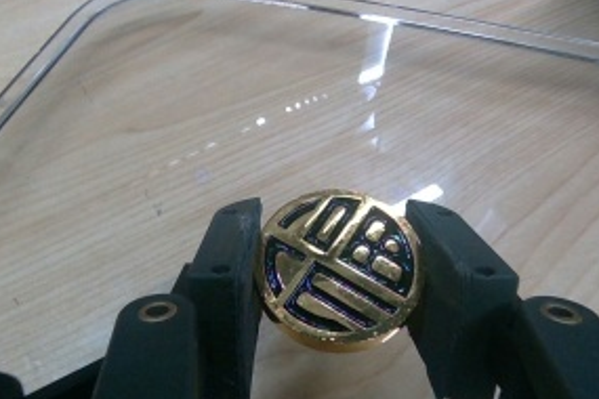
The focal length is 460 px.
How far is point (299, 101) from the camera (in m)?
0.18
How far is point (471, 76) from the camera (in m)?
0.18
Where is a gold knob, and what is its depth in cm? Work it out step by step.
Position in the image: (337, 271)
Endpoints: (257, 270), (417, 270)
Apparent size = 417 - 257 = 160 px
Actual size ~ 3.1 cm
Distance = focal length * actual size / apparent size = 460 * 3.1 / 160 = 8.9 cm
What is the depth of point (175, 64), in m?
0.19
